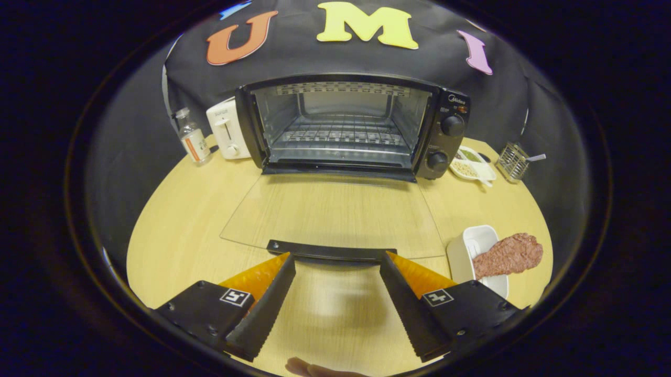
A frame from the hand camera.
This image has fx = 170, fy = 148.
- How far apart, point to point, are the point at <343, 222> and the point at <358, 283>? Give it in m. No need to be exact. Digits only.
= 0.10
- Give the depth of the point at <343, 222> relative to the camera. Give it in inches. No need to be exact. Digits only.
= 9
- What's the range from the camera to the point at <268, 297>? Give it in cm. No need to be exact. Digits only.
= 7
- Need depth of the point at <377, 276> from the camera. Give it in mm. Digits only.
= 174
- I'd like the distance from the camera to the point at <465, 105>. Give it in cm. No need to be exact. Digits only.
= 15
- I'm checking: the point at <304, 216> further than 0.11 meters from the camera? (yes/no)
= yes
